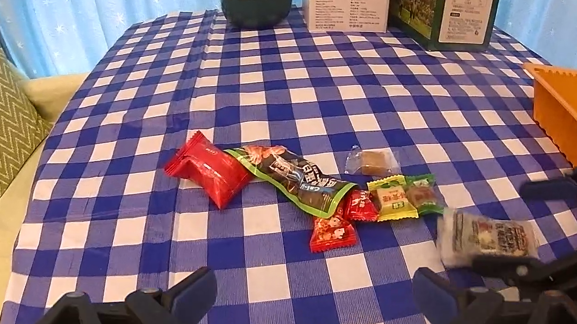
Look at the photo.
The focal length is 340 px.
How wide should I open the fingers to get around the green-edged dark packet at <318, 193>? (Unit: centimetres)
3.0 cm
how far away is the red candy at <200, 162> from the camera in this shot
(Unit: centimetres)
26.4 cm
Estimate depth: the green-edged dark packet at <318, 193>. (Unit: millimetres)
251 mm
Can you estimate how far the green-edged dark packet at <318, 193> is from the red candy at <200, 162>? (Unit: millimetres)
98 mm
